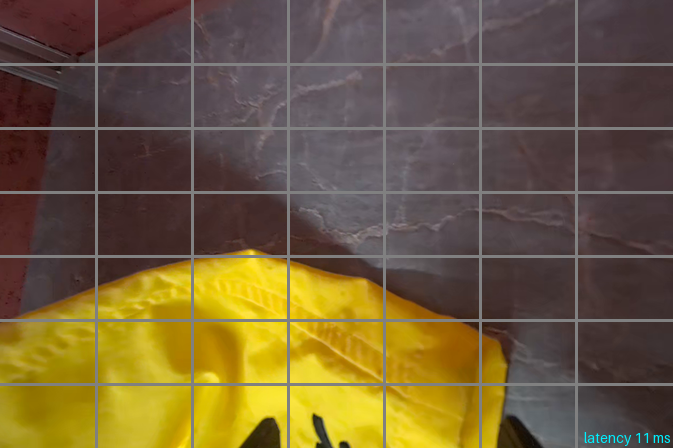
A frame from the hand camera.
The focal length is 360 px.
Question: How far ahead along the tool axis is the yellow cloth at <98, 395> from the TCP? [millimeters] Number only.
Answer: 44

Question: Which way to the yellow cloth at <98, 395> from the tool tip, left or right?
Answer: left

